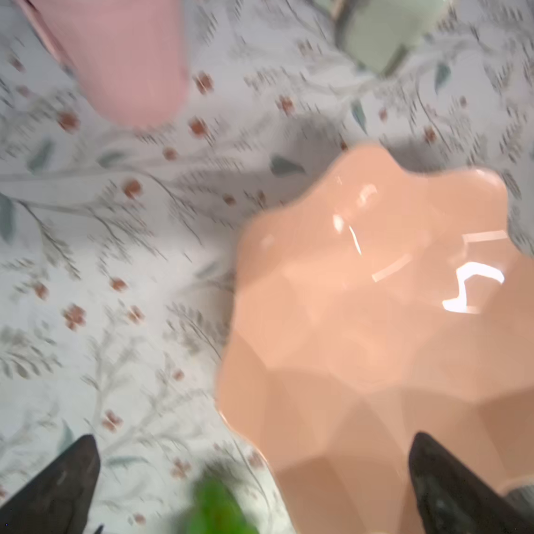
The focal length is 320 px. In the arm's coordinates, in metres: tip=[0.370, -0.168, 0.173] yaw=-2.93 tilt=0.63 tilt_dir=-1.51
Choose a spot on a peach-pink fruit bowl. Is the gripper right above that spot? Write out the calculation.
Peach-pink fruit bowl: at (403, 326)
Where the gripper would land: (230, 389)
Error right in the image ≈ 0.148 m
Error up in the image ≈ 0.035 m
Image right, in the arm's axes = (cos(yaw), sin(yaw)) = (cos(-2.93), sin(-2.93)) = (-0.978, -0.210)
Image up, in the arm's axes = (-sin(yaw), cos(yaw)) = (0.210, -0.978)
Move = error right * image right + error up * image up = 0.148 * (-0.978, -0.210) + 0.035 * (0.210, -0.978) = (-0.137, -0.065) m
New position = tip + move = (0.370, -0.168) + (-0.137, -0.065) = (0.233, -0.233) m
Length of the move = sqrt((-0.137)^2 + (-0.065)^2) = 0.152 m
Lined up (within 0.02 m)? 0.152 >= 0.02, so no
